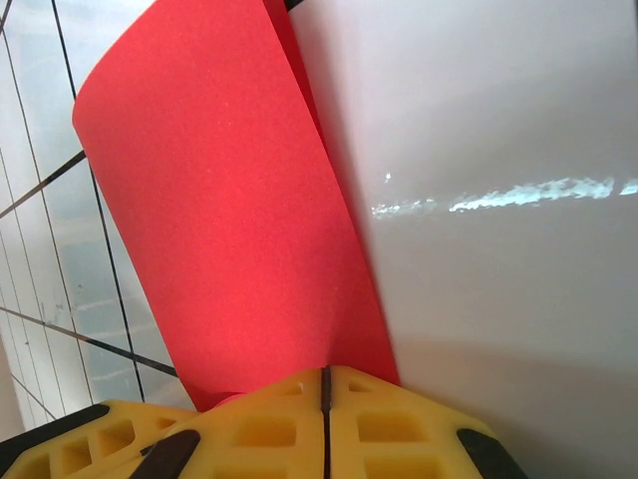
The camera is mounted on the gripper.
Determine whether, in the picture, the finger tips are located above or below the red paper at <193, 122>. below
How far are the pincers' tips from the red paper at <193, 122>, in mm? around 75 mm
